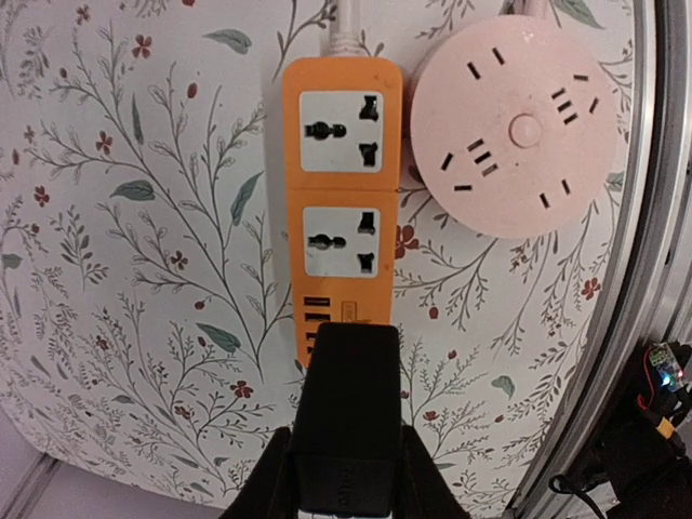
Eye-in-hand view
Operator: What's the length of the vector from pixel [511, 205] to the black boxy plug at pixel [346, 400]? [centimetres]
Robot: 11.4 centimetres.
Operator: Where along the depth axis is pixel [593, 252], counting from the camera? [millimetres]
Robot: 187 millimetres.
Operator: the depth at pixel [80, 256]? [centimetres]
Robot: 22.0 centimetres.
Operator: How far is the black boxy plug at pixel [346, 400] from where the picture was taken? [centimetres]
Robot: 8.7 centimetres.
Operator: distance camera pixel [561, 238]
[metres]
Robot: 0.186 metres.
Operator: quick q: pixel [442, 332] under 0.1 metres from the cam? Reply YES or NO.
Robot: NO.
